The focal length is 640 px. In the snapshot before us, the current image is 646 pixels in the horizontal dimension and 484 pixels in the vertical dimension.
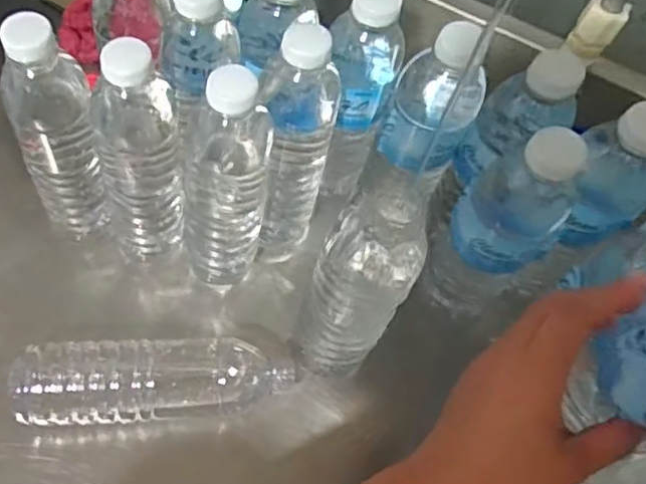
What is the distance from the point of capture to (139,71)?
14.72 inches

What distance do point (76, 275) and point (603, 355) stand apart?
39.2 centimetres

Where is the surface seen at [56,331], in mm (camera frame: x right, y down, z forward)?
(-225, 76, 504)

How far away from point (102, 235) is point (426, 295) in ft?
0.932

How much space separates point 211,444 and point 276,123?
24.0cm

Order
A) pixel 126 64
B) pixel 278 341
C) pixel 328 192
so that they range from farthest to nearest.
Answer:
pixel 328 192, pixel 278 341, pixel 126 64

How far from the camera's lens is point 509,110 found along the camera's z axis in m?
0.452

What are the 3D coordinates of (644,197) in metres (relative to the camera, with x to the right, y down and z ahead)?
(0.204, -0.027, 0.456)

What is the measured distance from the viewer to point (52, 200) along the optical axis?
0.485 meters

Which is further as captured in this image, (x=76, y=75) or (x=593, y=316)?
(x=76, y=75)

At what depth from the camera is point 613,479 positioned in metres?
0.495

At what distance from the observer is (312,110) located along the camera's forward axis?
457mm

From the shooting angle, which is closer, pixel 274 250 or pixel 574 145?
pixel 574 145

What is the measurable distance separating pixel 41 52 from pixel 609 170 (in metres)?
0.372

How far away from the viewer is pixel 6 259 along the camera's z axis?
0.517m

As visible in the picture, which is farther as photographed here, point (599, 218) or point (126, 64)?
point (599, 218)

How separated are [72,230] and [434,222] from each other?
30.2 centimetres

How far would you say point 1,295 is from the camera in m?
0.507

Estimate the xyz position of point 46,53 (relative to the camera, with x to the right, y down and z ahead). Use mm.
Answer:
(-173, -118, 381)

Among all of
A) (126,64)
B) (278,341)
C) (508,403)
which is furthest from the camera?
(278,341)

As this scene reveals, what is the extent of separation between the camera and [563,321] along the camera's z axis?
1.075 ft

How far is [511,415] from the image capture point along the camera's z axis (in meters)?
0.322

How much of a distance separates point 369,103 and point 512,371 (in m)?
0.232
